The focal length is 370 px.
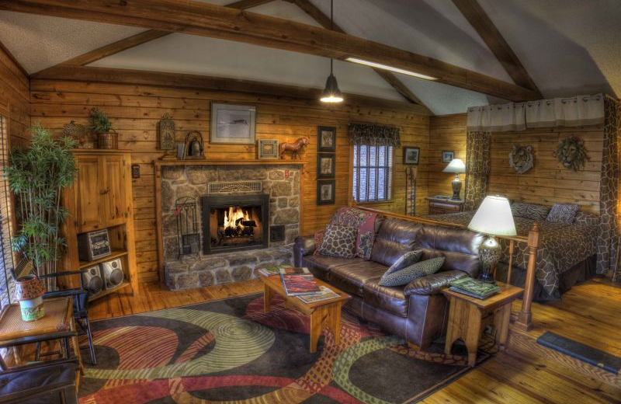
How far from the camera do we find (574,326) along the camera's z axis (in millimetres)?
3508

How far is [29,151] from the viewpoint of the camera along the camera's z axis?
123 inches

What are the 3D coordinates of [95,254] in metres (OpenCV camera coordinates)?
(-2.25, 0.55, 3.90)

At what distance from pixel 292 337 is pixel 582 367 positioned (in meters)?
2.24

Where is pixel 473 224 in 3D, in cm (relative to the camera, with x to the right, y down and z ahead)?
(133, 19, 303)

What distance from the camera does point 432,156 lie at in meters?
7.41

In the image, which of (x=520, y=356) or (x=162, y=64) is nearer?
(x=520, y=356)

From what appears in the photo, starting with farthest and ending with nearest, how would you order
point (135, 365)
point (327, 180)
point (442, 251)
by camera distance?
point (327, 180)
point (442, 251)
point (135, 365)

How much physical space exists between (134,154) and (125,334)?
2.13 meters

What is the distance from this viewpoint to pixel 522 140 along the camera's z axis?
5984 mm

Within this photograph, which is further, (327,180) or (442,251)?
(327,180)

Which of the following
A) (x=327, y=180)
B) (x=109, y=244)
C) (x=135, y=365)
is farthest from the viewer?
(x=327, y=180)

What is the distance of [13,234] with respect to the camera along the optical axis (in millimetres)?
3107

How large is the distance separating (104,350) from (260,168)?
2886 millimetres

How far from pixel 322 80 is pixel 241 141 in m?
1.61

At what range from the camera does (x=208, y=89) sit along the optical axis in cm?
477

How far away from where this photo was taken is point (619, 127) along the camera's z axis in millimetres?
4977

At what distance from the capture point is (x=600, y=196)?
5.07 meters

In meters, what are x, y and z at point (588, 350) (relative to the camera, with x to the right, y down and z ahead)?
(2.17, 1.15, 2.90)

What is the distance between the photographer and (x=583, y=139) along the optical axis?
5277mm

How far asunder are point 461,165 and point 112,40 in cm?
558

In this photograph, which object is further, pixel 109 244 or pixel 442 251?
pixel 109 244

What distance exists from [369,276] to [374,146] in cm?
351
